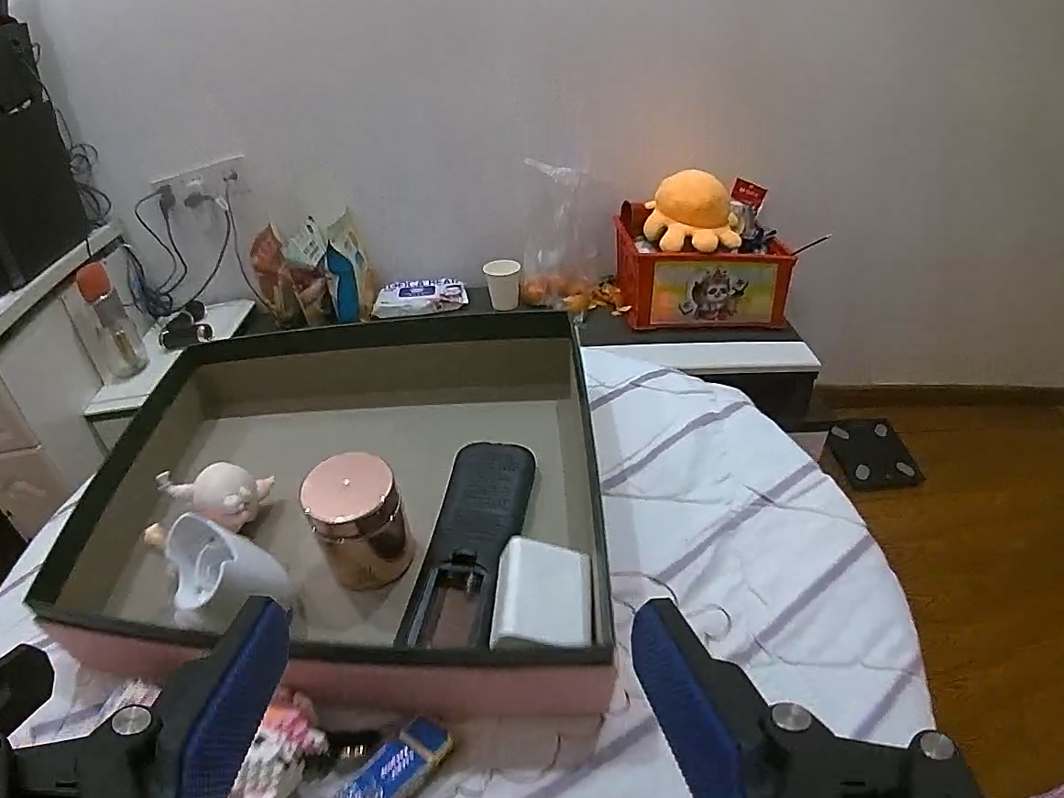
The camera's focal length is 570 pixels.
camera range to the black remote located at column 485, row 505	27.3 centimeters
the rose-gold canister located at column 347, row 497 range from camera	23.7 centimeters
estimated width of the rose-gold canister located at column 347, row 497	4.1 centimeters
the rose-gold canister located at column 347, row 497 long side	6.4 centimeters
